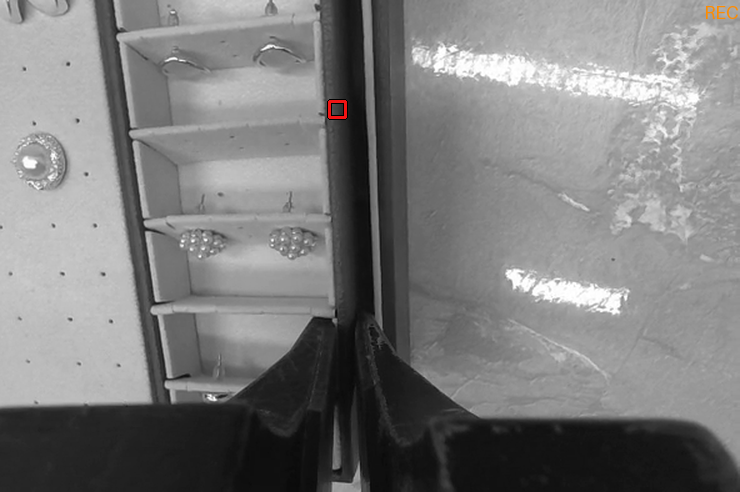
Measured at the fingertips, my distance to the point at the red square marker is 62 mm.
